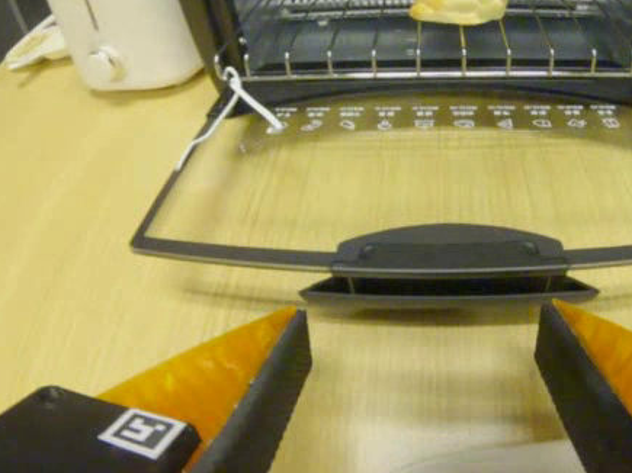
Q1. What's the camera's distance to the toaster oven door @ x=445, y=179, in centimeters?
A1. Somewhere near 23.2 cm.

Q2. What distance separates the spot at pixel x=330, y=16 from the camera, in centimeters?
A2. Approximately 27.7 cm.

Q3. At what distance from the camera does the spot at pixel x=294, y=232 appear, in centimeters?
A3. Maybe 23.0 cm.

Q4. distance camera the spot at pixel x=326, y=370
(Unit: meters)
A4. Approximately 0.184 m.

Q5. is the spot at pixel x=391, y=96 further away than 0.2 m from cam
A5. yes

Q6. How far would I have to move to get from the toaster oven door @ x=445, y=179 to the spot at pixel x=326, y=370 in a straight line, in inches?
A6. Somewhere around 4.8 in.

